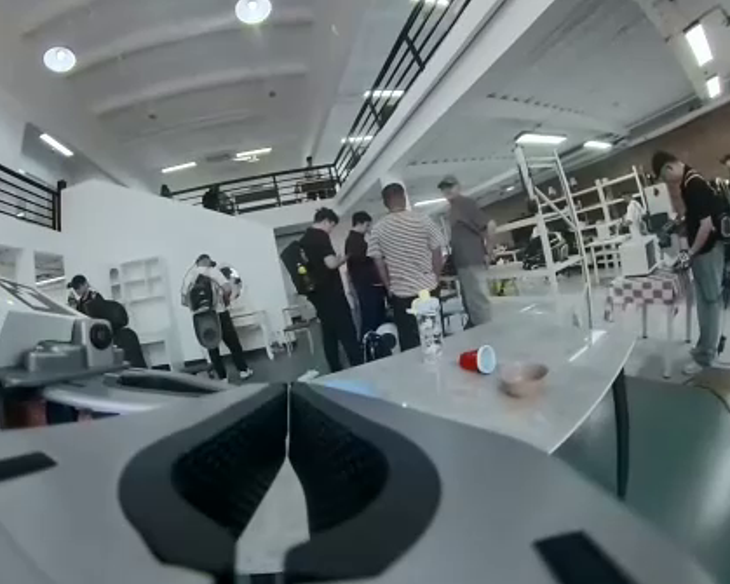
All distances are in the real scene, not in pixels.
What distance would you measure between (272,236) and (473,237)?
9.971 feet

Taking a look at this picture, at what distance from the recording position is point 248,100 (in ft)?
16.343

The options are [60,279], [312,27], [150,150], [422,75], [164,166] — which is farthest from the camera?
[164,166]

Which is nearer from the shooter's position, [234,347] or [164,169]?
[234,347]

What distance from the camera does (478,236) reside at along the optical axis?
7.975ft

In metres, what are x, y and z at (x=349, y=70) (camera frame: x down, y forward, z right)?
(-4.642, 4.451, -0.074)

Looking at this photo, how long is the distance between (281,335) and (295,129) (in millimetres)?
6461

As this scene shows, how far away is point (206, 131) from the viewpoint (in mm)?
5410

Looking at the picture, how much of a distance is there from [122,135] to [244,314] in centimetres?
601.7

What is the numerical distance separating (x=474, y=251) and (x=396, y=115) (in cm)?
187.3

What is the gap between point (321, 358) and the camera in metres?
3.335

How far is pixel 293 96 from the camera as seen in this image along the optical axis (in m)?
5.493

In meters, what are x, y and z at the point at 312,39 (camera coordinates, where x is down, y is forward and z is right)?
(-5.254, 3.939, -0.768)

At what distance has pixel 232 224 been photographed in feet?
12.384

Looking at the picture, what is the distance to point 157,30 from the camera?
2187mm

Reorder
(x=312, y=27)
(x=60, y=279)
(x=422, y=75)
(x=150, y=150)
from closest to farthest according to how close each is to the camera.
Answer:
1. (x=422, y=75)
2. (x=60, y=279)
3. (x=312, y=27)
4. (x=150, y=150)

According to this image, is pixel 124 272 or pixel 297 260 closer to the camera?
pixel 297 260

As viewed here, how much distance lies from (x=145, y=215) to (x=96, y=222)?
0.953 metres

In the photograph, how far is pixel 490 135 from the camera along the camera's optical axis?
3680mm

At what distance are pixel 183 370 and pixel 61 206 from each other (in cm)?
375.5

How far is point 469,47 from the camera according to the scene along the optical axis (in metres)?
1.663

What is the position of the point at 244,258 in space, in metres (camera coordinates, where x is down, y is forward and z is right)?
(-0.505, 3.857, -1.905)

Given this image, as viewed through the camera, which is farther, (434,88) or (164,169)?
(164,169)
